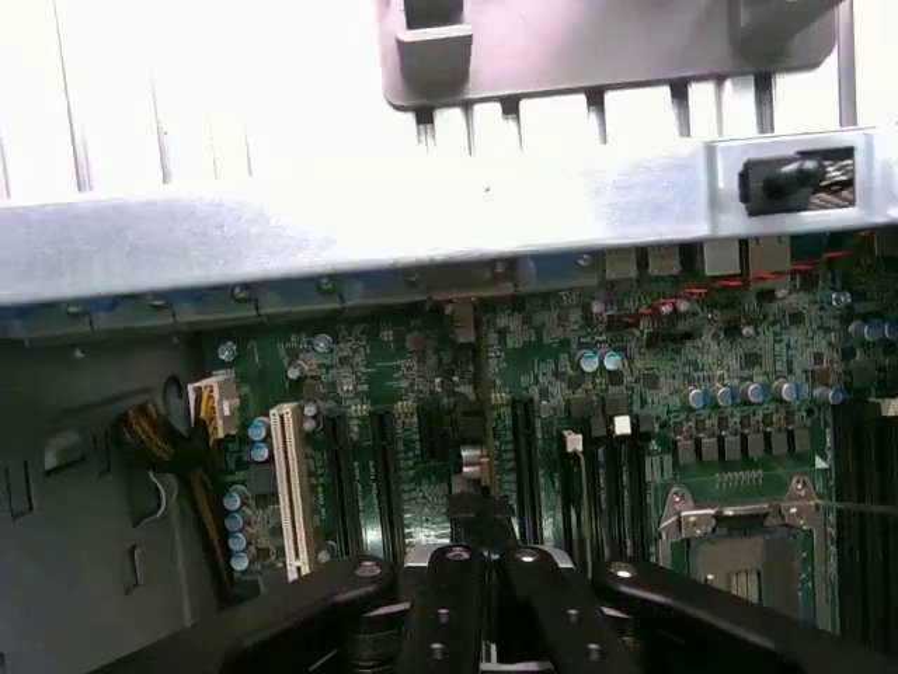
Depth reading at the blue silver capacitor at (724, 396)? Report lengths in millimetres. About 237 mm.
